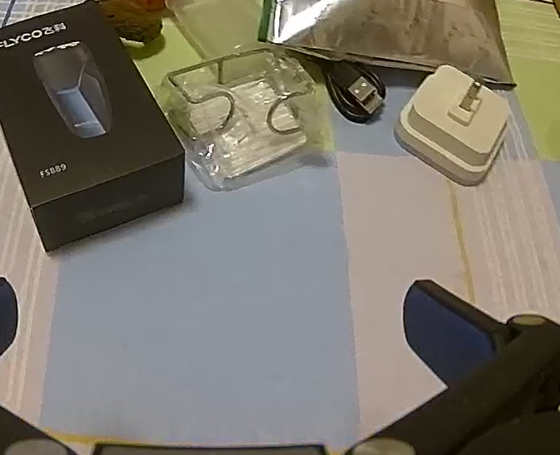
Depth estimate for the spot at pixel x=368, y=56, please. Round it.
approx. 36cm
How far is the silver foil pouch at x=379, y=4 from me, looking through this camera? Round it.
approx. 35cm
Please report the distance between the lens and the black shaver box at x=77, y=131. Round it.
approx. 28cm
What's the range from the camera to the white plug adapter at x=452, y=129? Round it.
approx. 34cm
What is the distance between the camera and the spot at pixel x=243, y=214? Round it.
approx. 32cm
